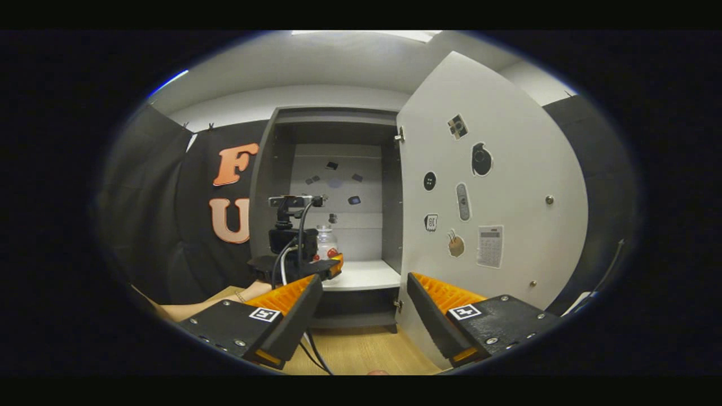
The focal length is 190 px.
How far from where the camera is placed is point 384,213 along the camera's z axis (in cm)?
67.5

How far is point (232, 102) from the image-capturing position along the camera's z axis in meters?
1.192

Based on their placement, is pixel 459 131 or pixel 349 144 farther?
pixel 349 144

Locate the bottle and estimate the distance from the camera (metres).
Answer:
[324,242], 0.426 metres

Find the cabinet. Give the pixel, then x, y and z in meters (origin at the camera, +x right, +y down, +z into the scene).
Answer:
(262,186), at (-0.248, -0.060, 0.397)

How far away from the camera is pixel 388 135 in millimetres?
603

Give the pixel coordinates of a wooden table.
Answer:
(361, 349)

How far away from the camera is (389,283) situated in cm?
45.5

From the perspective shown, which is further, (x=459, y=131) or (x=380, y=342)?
(x=380, y=342)

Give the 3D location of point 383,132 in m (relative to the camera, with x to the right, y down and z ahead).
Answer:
(0.076, -0.297, 0.571)

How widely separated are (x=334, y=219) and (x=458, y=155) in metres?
0.545

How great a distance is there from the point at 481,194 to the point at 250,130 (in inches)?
42.83

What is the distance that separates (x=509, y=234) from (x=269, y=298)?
0.222 m

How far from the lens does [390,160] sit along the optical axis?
601mm

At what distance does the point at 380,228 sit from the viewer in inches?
28.08

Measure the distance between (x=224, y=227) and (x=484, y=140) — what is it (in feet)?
3.471

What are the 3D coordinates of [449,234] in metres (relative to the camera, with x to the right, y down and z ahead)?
(0.136, 0.047, 0.251)

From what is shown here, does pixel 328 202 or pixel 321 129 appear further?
pixel 328 202

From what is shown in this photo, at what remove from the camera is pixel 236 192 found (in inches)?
29.49

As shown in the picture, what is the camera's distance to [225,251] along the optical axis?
0.740 metres
